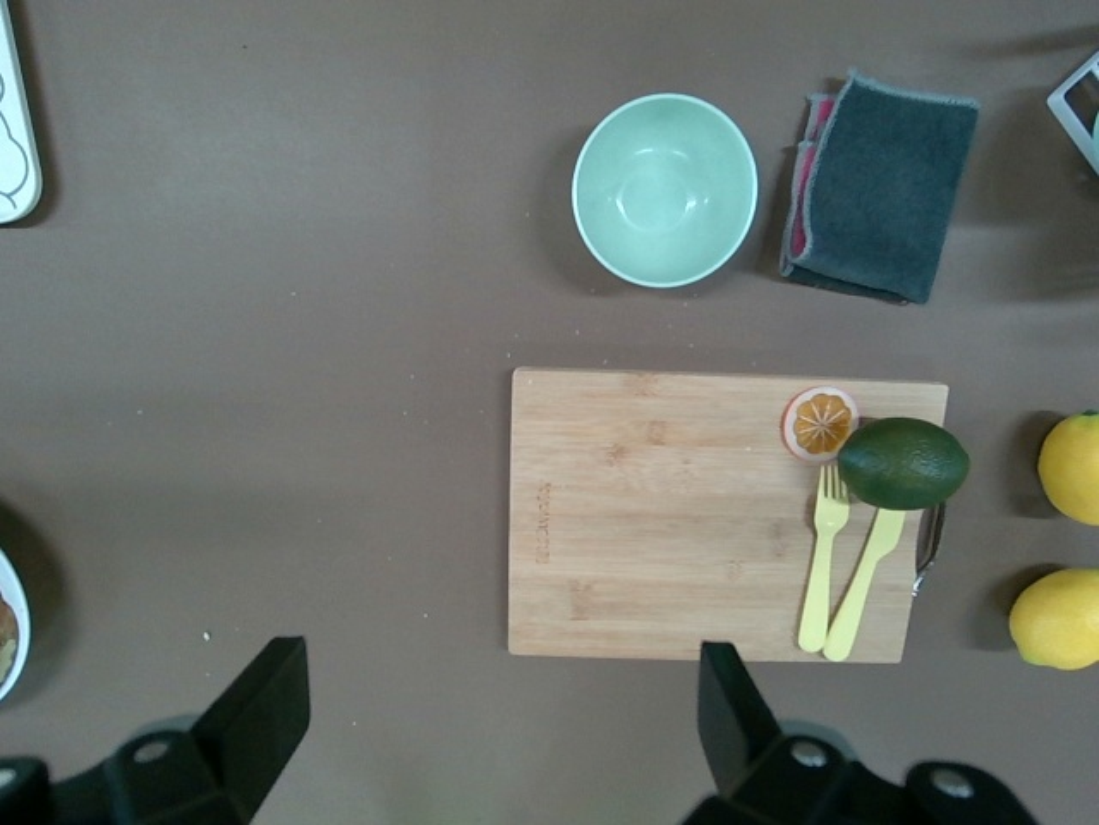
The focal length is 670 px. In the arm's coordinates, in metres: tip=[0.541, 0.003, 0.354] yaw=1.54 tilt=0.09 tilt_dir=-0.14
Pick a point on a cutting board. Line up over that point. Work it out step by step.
Cutting board: pixel (661, 525)
Spot straight below the gripper: (539, 402)
Offset right in the picture ≈ 0.095 m
Offset up in the picture ≈ -0.099 m
Picture right, in the arm's axes = (cos(yaw), sin(yaw)) = (cos(1.54), sin(1.54)) = (0.031, 1.000)
Picture up, in the arm's axes = (-sin(yaw), cos(yaw)) = (-1.000, 0.031)
Move = offset right · picture right + offset up · picture up = 0.095 · (0.031, 1.000) + (-0.099) · (-1.000, 0.031) = (0.102, 0.092) m
Target = tip + move = (0.541, 0.003) + (0.102, 0.092) = (0.643, 0.095) m
Distance to move = √(0.102² + 0.092²) = 0.137 m
Lined up already (within 0.02 m)? 0.137 ≥ 0.02, so no
